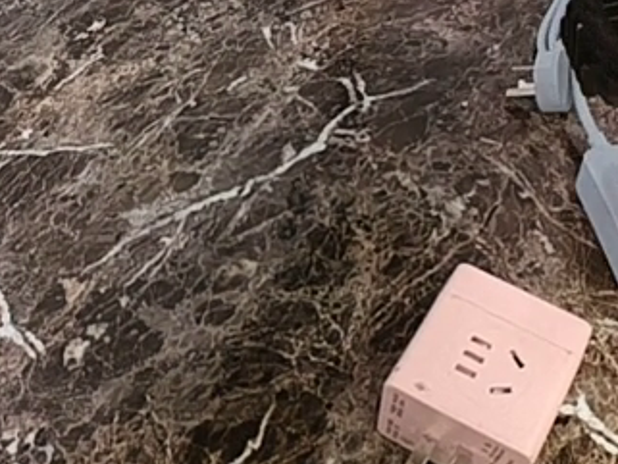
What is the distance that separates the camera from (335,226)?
334mm

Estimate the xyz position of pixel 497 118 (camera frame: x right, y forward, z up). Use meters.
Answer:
(0.111, 0.372, 0.065)

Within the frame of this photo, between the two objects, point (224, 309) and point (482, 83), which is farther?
point (482, 83)

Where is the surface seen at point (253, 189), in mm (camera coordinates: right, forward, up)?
(-30, 350, 22)

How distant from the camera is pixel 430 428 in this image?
23.2 centimetres

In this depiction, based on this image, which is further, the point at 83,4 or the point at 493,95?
the point at 83,4

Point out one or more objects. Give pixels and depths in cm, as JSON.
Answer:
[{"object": "larger pink cube socket", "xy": [482, 376], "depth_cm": 22.1}]

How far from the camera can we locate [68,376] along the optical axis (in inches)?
11.51

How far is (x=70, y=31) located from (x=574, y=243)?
0.367 metres

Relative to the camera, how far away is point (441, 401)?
0.713 ft

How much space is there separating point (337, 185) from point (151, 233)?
0.333 ft

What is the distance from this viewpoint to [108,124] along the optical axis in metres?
0.386

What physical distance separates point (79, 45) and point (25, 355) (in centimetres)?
23.6

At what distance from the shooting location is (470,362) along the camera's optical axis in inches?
8.85

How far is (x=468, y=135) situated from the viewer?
36.5cm

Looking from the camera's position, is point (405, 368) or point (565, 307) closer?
point (405, 368)

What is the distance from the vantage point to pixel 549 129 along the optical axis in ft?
1.197
